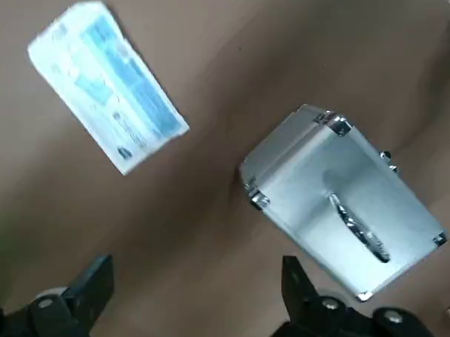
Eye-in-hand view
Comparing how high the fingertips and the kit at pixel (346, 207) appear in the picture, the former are lower.
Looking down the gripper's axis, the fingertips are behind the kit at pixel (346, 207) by 216 millimeters.
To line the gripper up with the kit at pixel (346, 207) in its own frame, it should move 176 millimeters to the right and 29 millimeters down.
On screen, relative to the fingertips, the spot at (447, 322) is lower.
